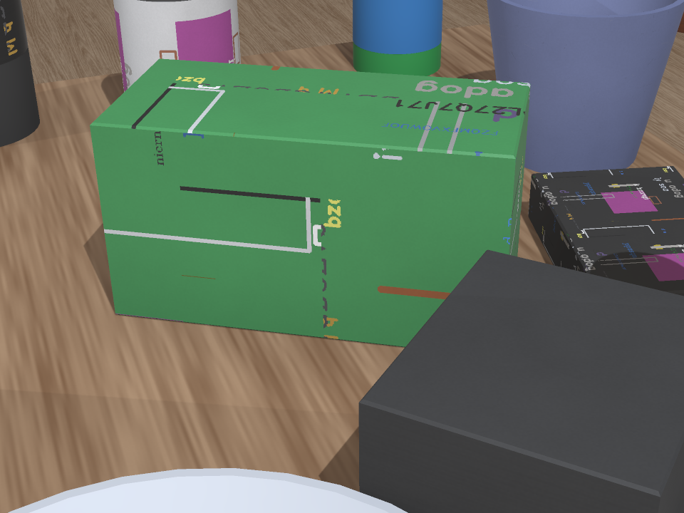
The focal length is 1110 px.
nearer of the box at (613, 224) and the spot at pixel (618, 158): The box at (613, 224).
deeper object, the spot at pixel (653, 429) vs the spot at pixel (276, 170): The spot at pixel (276, 170).
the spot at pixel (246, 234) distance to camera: 37.7 cm.
